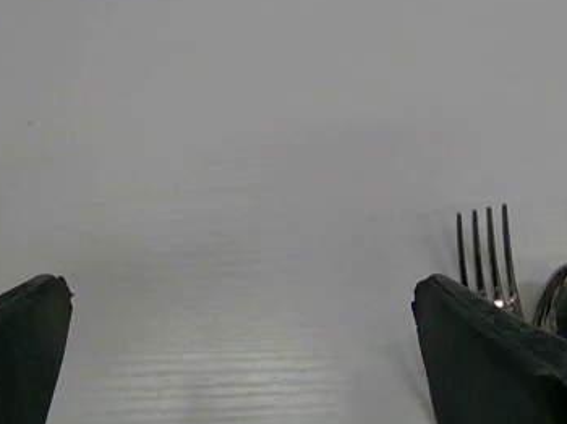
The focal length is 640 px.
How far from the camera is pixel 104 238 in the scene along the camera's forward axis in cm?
28.1

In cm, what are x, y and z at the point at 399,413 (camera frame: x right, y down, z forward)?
(4.6, 8.1, 25.5)

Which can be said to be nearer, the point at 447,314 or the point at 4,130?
the point at 447,314

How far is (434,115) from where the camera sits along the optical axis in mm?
299

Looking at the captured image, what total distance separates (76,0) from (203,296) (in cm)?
17.0

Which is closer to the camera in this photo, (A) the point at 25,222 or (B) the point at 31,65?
(A) the point at 25,222

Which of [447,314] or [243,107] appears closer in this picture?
[447,314]

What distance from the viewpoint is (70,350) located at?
0.264m

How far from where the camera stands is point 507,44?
1.019 feet

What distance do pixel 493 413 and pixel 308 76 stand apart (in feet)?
0.744

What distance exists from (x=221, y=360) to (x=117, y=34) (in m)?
0.169

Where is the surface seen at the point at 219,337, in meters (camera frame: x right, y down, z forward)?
(-0.027, 0.053, 0.266)

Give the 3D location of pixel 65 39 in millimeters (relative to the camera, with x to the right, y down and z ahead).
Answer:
(-109, -86, 315)

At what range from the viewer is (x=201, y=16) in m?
0.318

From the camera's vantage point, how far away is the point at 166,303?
0.271 m

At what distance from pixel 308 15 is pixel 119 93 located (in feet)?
0.333

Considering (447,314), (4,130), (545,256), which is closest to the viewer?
(447,314)

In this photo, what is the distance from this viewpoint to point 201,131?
0.297 meters

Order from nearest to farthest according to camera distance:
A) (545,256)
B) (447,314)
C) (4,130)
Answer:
(447,314)
(545,256)
(4,130)

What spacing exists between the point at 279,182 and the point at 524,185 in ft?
0.360

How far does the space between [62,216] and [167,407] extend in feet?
0.322

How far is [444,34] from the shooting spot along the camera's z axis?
313mm

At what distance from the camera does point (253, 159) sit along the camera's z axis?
0.960ft
